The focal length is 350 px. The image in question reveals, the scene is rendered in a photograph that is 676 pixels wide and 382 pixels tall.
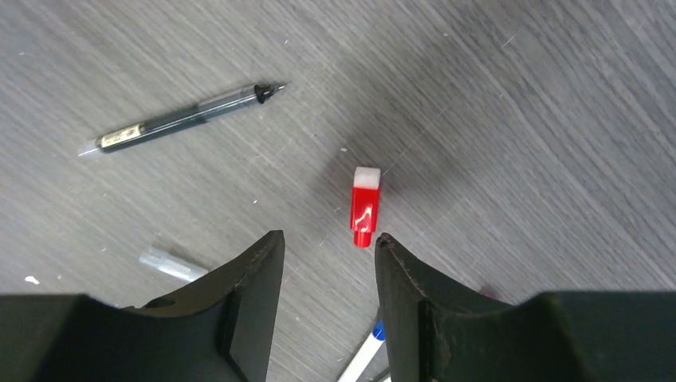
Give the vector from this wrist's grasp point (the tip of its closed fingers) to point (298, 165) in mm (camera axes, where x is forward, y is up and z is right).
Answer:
(22, 33, -14)

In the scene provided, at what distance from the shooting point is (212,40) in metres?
0.151

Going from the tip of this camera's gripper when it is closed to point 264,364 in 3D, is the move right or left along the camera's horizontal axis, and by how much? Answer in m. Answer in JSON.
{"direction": "left", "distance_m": 0.019}

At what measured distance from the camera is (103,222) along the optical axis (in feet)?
0.701

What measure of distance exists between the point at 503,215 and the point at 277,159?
11.2cm

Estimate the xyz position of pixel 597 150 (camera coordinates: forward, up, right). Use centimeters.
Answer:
(14.3, 1.9, 11.0)

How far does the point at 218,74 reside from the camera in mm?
157

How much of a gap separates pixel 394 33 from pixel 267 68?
2.21 inches

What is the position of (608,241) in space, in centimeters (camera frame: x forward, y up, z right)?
(16.0, -2.2, 12.9)

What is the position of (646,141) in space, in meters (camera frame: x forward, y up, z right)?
(0.138, 0.022, 0.126)

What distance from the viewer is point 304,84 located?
0.500 feet

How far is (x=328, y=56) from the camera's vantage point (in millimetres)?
145

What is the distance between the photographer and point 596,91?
13.3 cm

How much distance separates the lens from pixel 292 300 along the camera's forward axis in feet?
0.702

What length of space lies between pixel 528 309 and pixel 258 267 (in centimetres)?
7.6

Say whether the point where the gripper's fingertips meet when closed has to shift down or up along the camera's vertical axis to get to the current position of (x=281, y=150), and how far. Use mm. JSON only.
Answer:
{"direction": "up", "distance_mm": 40}

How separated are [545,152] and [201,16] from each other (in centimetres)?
15.9

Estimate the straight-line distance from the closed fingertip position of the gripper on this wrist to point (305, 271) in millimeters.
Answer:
60

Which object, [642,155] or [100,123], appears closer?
[642,155]

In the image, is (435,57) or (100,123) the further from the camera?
(100,123)

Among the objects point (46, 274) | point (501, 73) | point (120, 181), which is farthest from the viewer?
point (46, 274)

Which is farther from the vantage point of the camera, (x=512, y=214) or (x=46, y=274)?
(x=46, y=274)

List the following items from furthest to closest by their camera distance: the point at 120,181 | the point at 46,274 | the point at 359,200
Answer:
the point at 46,274 → the point at 120,181 → the point at 359,200

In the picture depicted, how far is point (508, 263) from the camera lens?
175 mm

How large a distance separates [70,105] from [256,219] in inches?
4.48

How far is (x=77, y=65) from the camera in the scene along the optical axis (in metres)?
0.168

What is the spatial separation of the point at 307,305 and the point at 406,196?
9.7 cm
